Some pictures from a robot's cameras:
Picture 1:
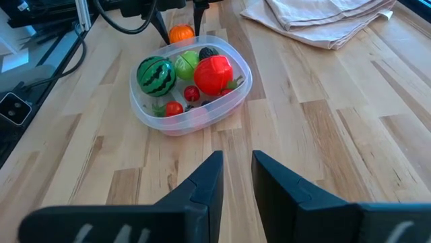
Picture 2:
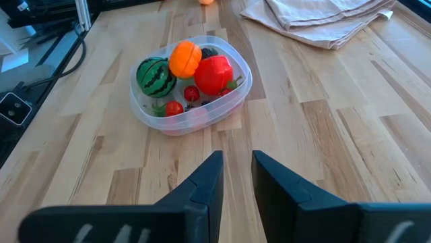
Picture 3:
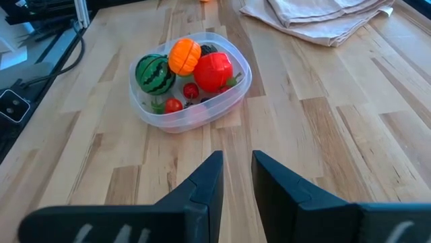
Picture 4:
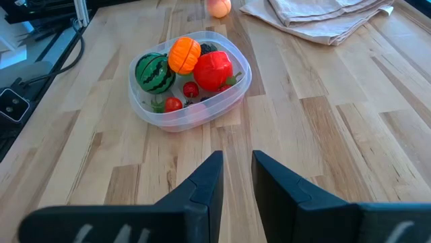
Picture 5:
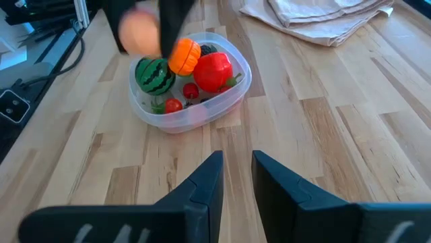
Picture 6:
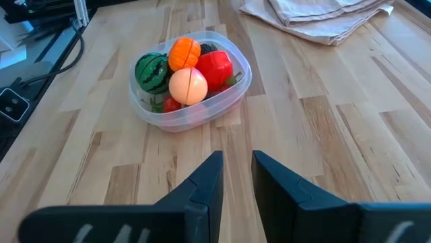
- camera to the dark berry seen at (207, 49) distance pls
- 31.6 cm
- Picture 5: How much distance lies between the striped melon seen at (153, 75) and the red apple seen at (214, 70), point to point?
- 8.4 cm
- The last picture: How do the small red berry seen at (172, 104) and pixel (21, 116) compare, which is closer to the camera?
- the small red berry seen at (172, 104)
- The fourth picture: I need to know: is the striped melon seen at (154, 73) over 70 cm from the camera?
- no
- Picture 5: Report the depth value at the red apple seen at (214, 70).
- 29.3 cm
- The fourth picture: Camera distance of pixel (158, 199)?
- 24.4 cm
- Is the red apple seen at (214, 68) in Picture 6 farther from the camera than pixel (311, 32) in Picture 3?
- no
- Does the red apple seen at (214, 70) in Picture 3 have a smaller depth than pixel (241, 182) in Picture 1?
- no
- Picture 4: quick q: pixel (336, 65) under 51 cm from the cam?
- yes
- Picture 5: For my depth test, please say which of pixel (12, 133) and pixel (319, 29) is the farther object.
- pixel (319, 29)
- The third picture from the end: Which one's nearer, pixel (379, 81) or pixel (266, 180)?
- pixel (266, 180)
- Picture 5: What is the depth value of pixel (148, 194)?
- 25.0 cm
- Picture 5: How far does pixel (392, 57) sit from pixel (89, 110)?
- 49.0 cm
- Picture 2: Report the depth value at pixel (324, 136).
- 27.0 cm
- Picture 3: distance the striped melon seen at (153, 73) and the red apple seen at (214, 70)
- 8.4 cm
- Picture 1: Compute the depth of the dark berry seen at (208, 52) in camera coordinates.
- 32.3 cm
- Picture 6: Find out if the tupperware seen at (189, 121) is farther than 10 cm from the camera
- yes
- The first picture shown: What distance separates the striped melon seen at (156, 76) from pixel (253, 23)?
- 27.8 cm
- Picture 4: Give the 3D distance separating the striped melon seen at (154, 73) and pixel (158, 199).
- 16.5 cm
